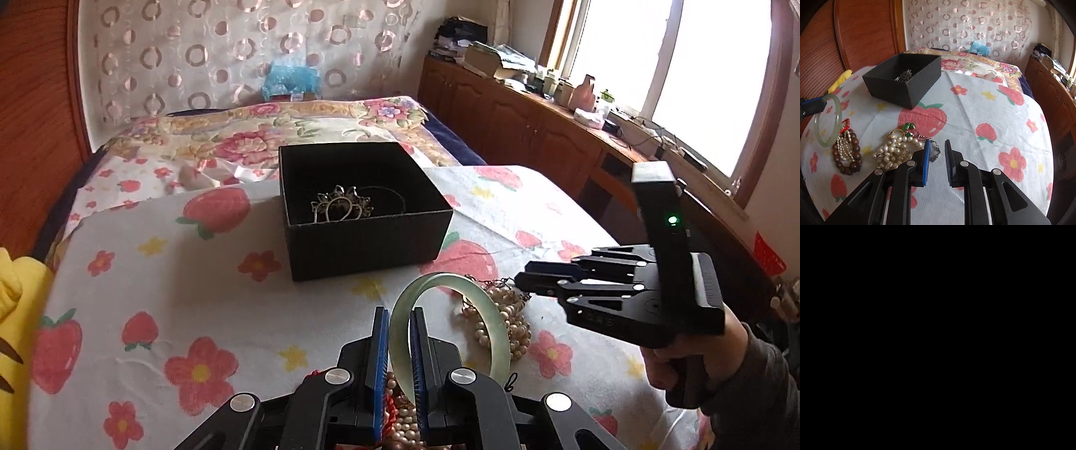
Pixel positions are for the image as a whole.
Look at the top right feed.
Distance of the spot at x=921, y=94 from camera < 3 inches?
No.
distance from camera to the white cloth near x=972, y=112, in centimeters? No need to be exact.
17 centimeters.
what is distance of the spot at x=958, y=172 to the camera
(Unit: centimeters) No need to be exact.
7 centimeters.
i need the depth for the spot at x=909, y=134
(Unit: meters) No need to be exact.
0.14 meters.
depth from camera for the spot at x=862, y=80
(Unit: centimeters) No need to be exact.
28 centimeters.
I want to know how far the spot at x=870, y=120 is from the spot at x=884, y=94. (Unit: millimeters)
55 millimeters.
